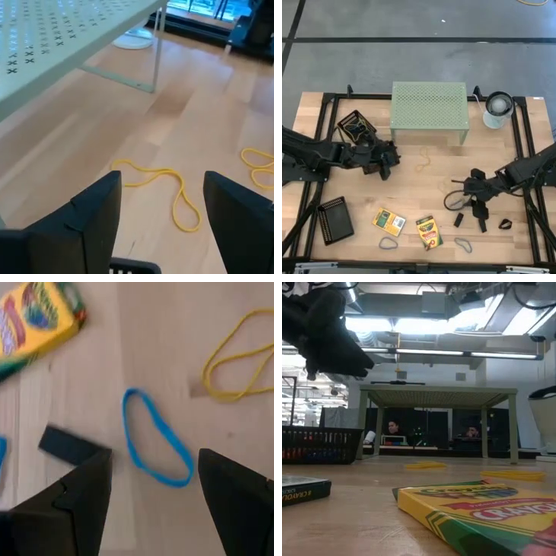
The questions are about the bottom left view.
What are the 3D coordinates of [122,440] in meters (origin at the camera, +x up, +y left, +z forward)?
(-0.016, 0.011, 0.179)

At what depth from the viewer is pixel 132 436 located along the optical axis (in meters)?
0.177

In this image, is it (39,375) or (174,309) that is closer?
(174,309)

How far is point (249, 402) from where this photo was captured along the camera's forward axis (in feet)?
0.531

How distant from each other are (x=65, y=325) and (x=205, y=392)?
12.3 cm

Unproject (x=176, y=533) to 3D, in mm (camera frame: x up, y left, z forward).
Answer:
(-73, -25, 158)

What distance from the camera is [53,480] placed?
7.34 inches

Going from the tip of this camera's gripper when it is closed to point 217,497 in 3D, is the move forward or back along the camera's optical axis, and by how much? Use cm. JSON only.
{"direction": "back", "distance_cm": 2.1}

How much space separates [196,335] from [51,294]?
0.420 ft

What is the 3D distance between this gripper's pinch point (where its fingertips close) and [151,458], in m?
0.062

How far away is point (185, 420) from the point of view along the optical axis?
0.170 metres

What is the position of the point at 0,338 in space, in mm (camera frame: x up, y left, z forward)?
(71, 119, 213)

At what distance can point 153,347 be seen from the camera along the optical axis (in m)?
0.187

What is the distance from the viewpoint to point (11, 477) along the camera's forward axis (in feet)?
0.644

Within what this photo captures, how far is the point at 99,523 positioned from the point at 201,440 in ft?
0.330

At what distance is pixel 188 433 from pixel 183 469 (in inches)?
0.95

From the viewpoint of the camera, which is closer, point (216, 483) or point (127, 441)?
point (216, 483)

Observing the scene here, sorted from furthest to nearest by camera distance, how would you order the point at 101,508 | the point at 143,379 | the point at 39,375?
the point at 39,375 → the point at 143,379 → the point at 101,508

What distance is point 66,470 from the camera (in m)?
0.185

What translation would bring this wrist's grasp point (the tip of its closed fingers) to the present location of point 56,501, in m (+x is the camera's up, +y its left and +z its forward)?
(-0.003, 0.030, -0.047)

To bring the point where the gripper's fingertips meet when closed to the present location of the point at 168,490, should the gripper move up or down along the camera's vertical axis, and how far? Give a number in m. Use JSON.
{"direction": "down", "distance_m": 0.029}

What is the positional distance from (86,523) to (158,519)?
103 millimetres

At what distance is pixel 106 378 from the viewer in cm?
19.2

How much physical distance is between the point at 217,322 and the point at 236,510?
144mm

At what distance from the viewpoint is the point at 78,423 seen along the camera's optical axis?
190 millimetres

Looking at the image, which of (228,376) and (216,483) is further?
(228,376)

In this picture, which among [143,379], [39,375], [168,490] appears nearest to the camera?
[168,490]
